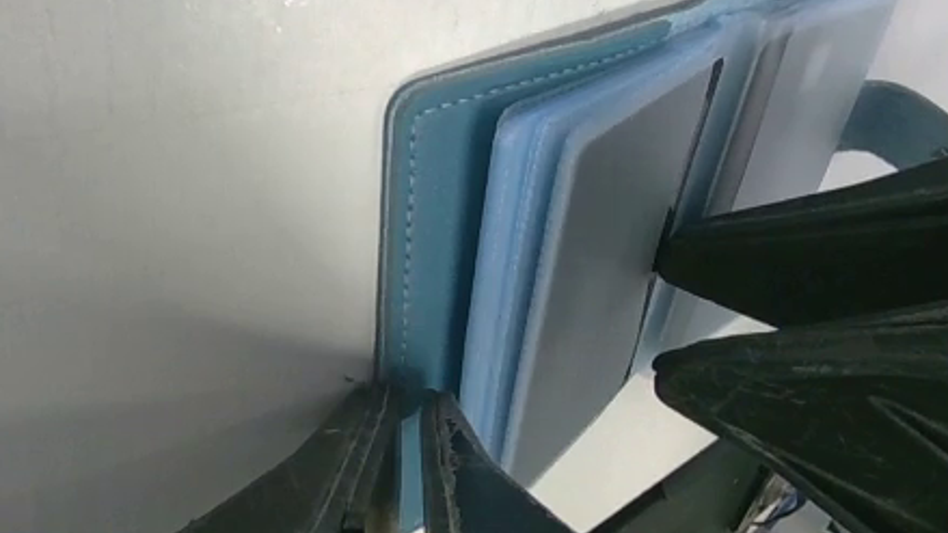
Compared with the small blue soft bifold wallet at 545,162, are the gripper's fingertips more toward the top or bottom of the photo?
bottom

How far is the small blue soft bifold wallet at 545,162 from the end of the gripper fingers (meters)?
0.049 meters

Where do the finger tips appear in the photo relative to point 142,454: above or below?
above

